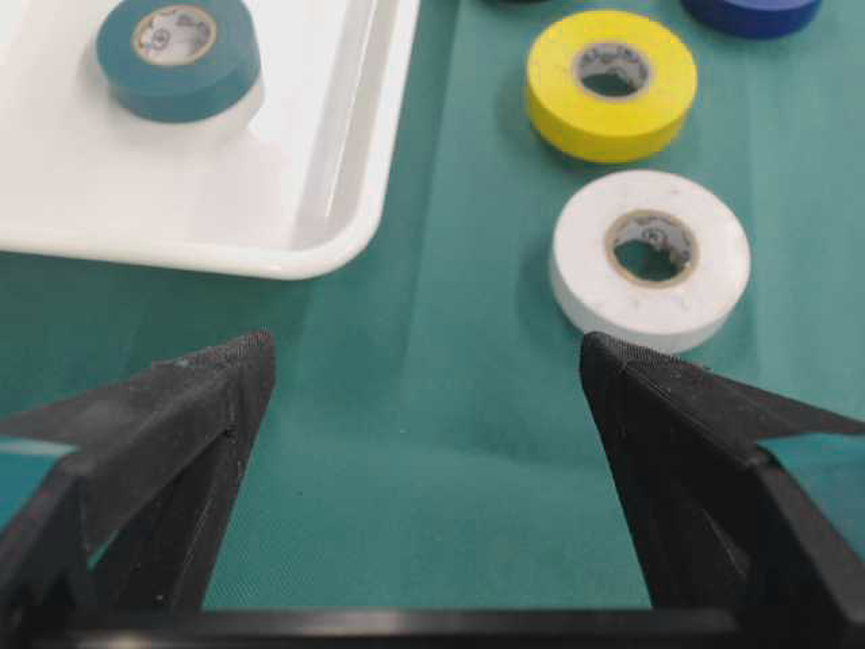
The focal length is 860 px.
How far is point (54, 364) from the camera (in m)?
0.338
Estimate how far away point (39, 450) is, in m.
0.100
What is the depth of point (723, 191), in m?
0.376
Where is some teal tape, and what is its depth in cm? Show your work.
Position in the image: (160, 88)
Opposite edges: (99, 61), (260, 61)
Span in the image = 260 − 99 = 161 px
Physical span ≈ 7.1 cm
Distance from the camera = focal length × physical span / span in the image = 860 × 7.1 / 161 = 37.9 cm
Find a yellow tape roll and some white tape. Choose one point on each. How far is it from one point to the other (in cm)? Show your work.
Yellow tape roll: at (589, 47), depth ≈ 39.3 cm
White tape: at (665, 210), depth ≈ 34.9 cm
Gap in the image plane ≈ 8.3 cm
Depth gap = 39.3 − 34.9 = 4.4 cm
Total distance = √(gap in the image plane² + depth gap²) = √(8.3² + 4.4²) = 9.4 cm
